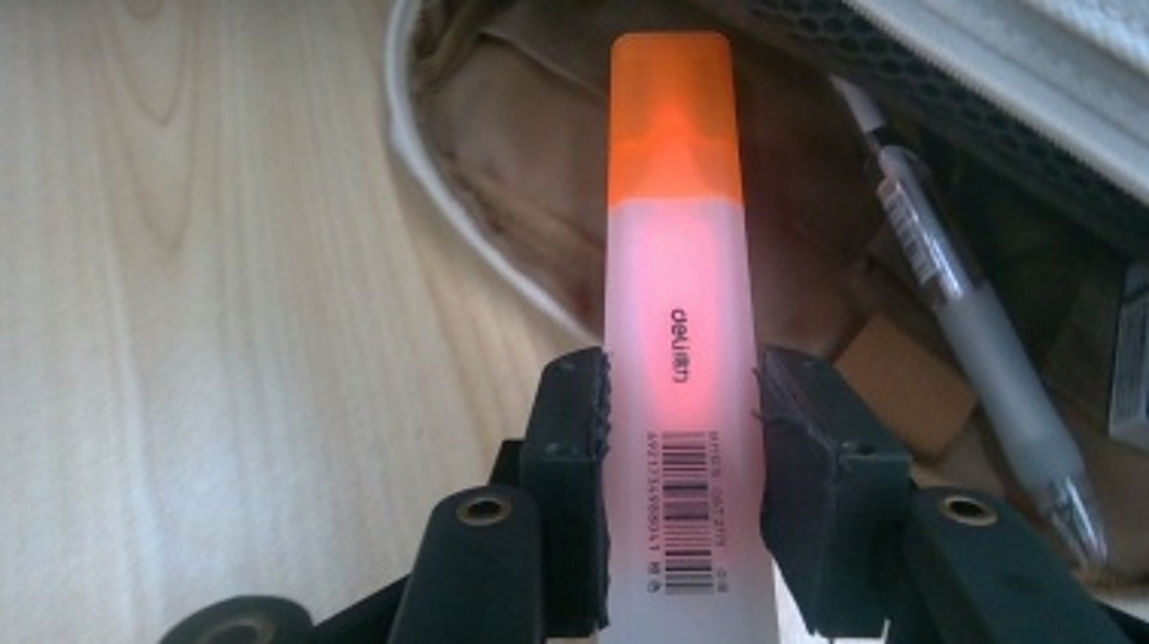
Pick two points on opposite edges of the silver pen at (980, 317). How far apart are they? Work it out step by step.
Physical size ≈ 1.2 cm
Edges: (947, 336), (1000, 307)
Size in the image = √((1000 - 947)² + (336 - 307)²) = 60 px
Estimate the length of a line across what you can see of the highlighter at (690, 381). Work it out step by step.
Physical size ≈ 1.9 cm
Edges: (612, 381), (755, 381)
Size in the image = 755 - 612 = 143 px
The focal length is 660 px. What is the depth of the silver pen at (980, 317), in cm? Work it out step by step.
Depth = focal length × physical size / size in the image = 660 × 1.2 / 60 = 13.2 cm
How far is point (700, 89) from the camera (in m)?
0.118
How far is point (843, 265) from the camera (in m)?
0.146
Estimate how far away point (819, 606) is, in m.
0.073
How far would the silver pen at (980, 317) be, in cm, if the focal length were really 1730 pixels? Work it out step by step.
Depth = focal length × physical size / size in the image = 1730 × 1.2 / 60 = 34.6 cm
